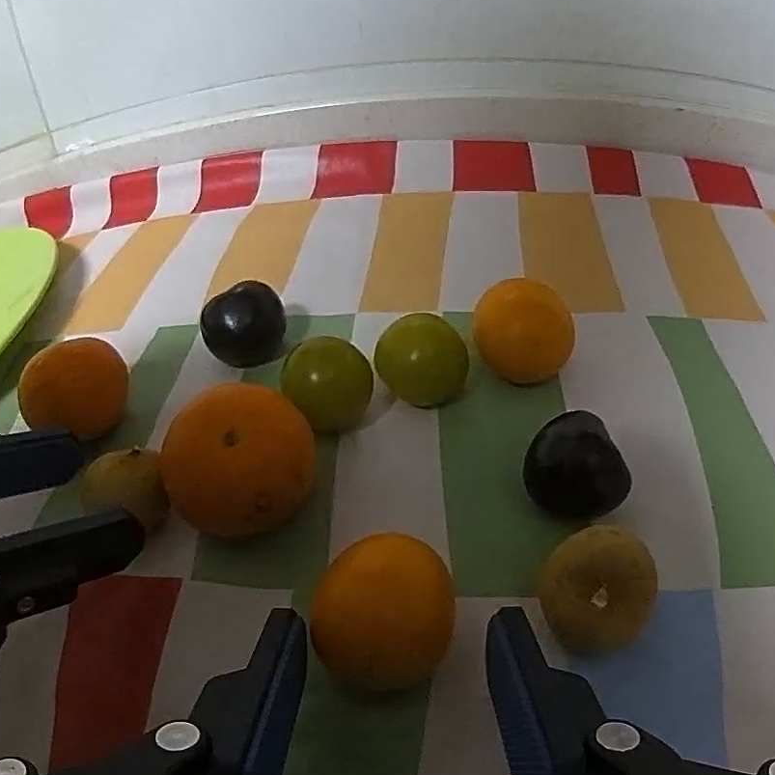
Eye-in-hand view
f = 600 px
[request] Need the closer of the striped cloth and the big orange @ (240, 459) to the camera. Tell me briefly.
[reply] It's the big orange.
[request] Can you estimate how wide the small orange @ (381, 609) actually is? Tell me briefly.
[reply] Something like 1 inch.
